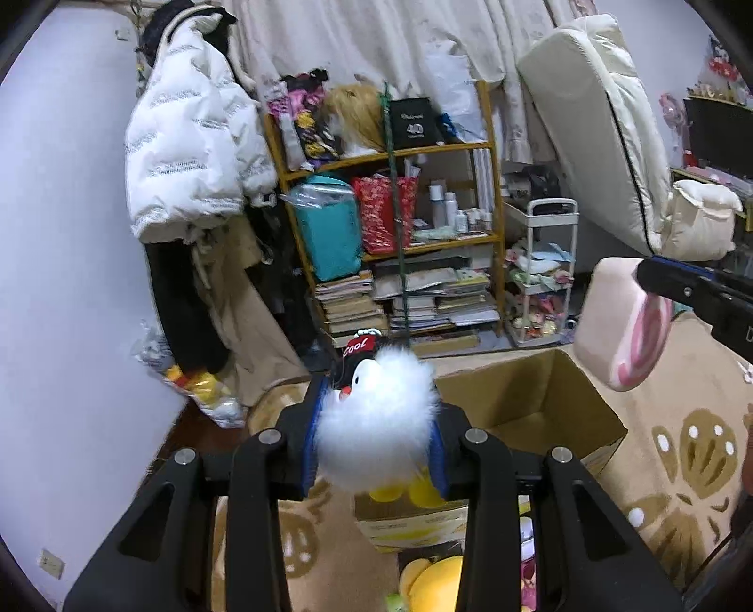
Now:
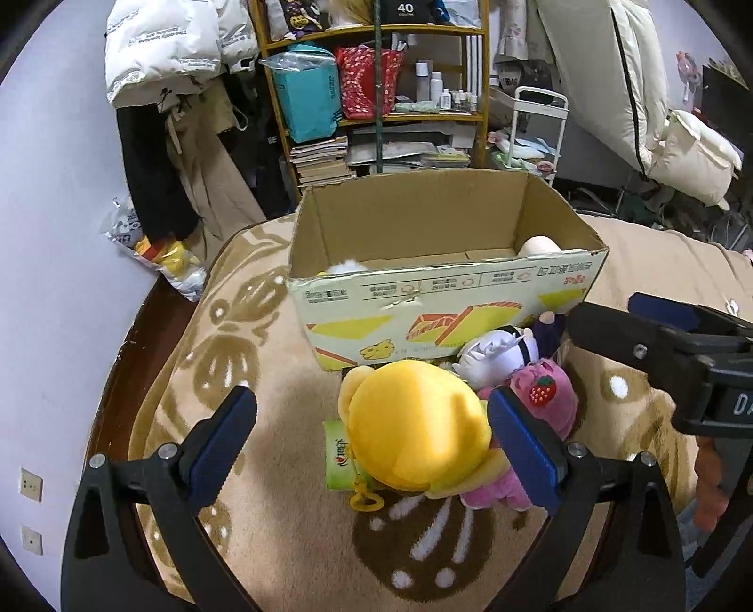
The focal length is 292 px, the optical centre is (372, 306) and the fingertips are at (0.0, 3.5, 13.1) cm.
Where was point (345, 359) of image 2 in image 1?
[399, 547]
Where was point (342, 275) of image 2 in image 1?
[402, 518]
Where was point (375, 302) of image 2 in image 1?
[427, 524]
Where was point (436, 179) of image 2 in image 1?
[472, 378]
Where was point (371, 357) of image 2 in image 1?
[421, 544]
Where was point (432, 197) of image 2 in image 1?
[467, 393]
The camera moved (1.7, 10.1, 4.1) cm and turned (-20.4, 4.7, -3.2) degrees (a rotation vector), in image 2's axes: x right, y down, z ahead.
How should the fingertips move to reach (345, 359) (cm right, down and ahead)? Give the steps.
In image 1: (399, 547)
Lens distortion: too large to triangulate
Depth by eye ≈ 23.8 cm
Right of the camera = (x - centre x) * depth / focal length = (345 - 372) * 23.8 / 292 = -2.2 cm
Down from the camera = (y - centre y) * depth / focal length = (359 - 306) * 23.8 / 292 = 4.3 cm
Offset = (right, down, depth) - fingertips = (-2.2, 4.3, 23.8) - (0.0, 3.5, 13.1) = (-2.2, 0.8, 10.7) cm
Would closing now pinch that exact spot? no
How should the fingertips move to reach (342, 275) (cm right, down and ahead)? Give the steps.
In image 1: (402, 518)
Lens distortion: too large to triangulate
Depth by eye ≈ 16.9 cm
Right of the camera = (x - centre x) * depth / focal length = (342 - 372) * 16.9 / 292 = -1.7 cm
Down from the camera = (y - centre y) * depth / focal length = (275 - 306) * 16.9 / 292 = -1.8 cm
Offset = (right, down, depth) - fingertips = (-1.7, -1.8, 16.9) - (0.0, 3.5, 13.1) = (-1.7, -5.3, 3.8) cm
Would closing now pinch that exact spot? no
